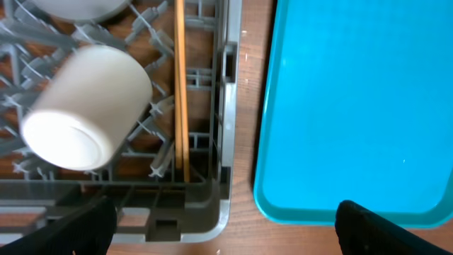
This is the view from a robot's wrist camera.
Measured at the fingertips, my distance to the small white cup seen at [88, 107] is 12 cm.
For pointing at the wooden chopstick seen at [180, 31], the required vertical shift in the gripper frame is up.
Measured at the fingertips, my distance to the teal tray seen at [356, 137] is 27 cm.
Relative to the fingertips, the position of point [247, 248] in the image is lower.
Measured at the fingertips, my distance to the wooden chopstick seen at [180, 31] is 19 cm.
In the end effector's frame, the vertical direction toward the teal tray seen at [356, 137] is down.
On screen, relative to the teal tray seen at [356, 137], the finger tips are lower.
